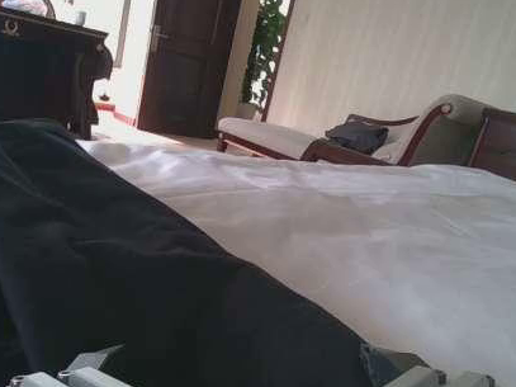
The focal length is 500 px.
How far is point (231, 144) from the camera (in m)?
3.996
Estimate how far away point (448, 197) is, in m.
0.817
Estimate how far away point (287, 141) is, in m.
3.580
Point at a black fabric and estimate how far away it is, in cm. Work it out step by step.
Pixel: (360, 136)
Opposite edges: (329, 129), (383, 142)
Size in the image = √((383 - 329)² + (142 - 129)²) = 56 px
True size ≈ 38.4 cm
Distance = focal length · true size / size in the image = 500 · 38.4 / 56 = 342.9 cm
